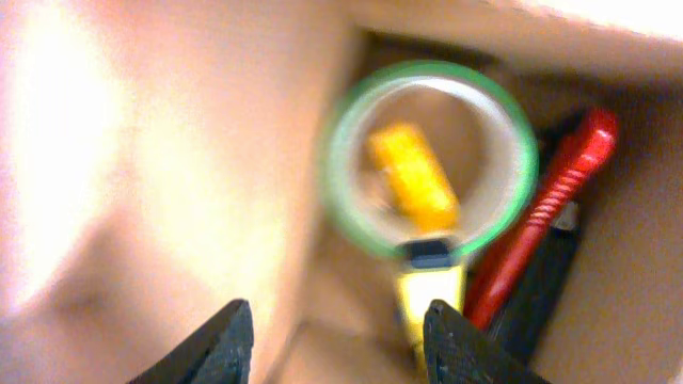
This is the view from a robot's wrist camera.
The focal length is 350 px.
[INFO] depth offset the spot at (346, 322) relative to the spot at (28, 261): 6 centimeters.
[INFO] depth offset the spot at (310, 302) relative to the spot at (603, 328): 9 centimeters.
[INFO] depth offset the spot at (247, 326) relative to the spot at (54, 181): -8 centimeters.
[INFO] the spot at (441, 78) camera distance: 15 centimeters.
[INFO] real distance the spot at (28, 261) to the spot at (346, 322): 18 centimeters.
